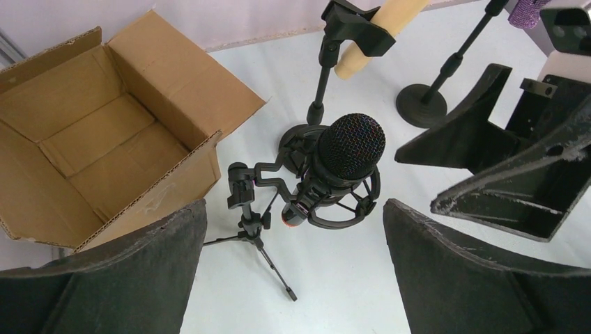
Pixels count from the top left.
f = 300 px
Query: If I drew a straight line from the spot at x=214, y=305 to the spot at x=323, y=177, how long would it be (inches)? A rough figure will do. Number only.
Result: 13
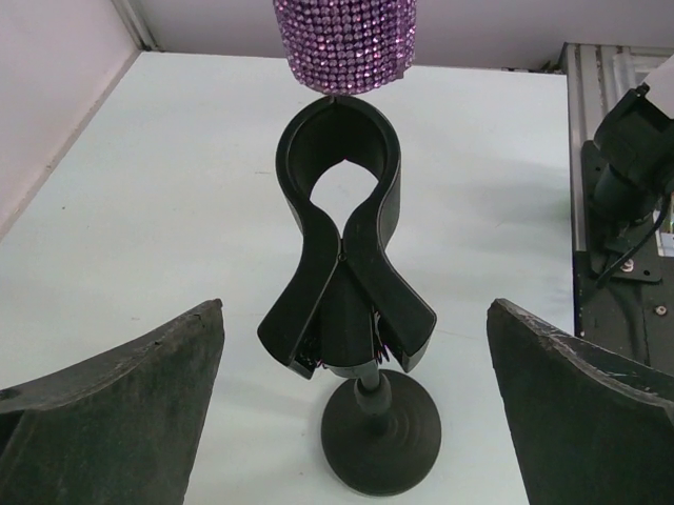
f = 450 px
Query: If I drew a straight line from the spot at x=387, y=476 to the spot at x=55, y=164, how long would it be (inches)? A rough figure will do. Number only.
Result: 25
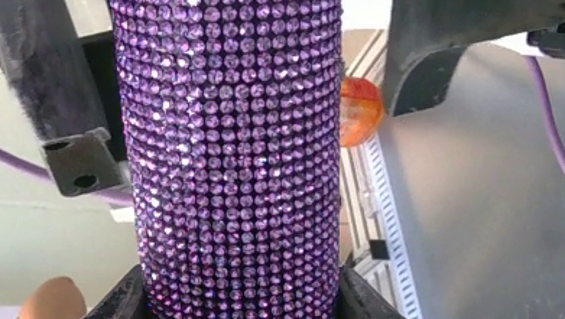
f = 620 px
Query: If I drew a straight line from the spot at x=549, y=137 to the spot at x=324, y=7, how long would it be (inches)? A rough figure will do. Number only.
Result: 22
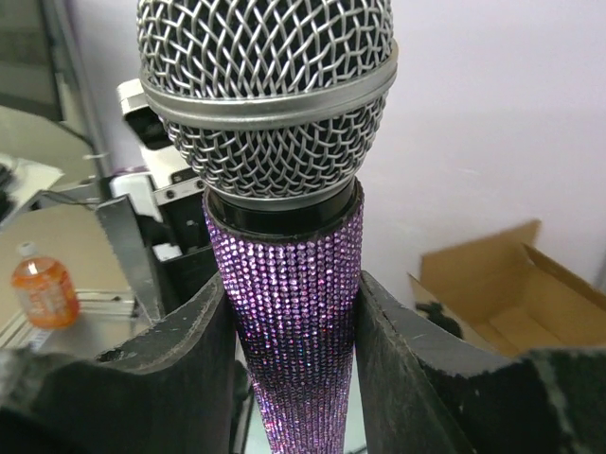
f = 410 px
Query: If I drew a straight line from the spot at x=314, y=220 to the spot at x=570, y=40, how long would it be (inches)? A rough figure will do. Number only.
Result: 29
